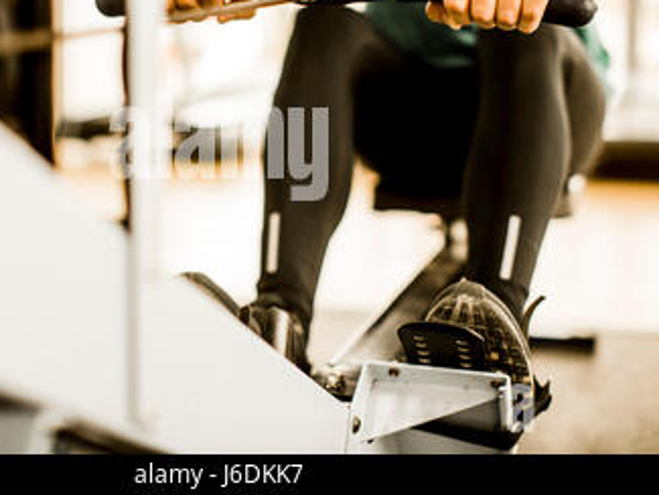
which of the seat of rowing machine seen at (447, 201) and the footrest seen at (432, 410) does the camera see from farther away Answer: seat of rowing machine
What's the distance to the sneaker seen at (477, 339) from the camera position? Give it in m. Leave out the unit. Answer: 1.31
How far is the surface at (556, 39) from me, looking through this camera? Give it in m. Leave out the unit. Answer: 1.46
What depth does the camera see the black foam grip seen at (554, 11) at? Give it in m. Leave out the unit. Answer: 1.24
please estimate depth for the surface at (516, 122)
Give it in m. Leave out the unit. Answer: 1.44
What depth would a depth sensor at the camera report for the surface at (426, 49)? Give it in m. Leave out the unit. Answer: 1.69
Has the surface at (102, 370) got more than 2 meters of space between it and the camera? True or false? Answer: False
